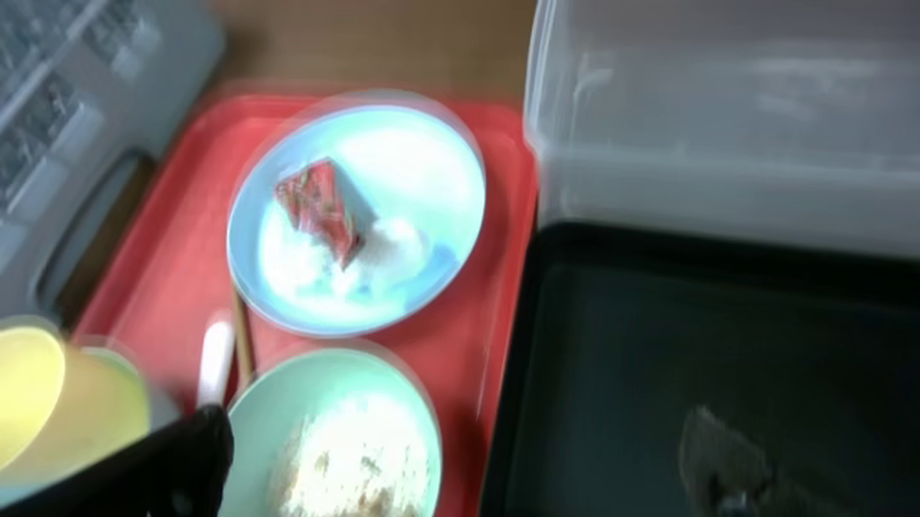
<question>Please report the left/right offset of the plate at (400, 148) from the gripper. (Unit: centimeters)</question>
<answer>left: 4.4 centimetres</answer>
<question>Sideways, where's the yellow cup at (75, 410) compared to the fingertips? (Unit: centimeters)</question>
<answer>left: 18.4 centimetres</answer>
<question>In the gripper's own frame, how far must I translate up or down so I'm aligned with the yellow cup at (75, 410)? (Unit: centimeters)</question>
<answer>down: 8.9 centimetres</answer>
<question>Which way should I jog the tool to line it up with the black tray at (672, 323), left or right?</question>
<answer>right</answer>
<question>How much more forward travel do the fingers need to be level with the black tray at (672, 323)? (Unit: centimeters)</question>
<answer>16.3 centimetres</answer>
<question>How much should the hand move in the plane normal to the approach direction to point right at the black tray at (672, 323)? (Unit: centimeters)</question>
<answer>right: 12.7 centimetres, then down: 7.9 centimetres</answer>
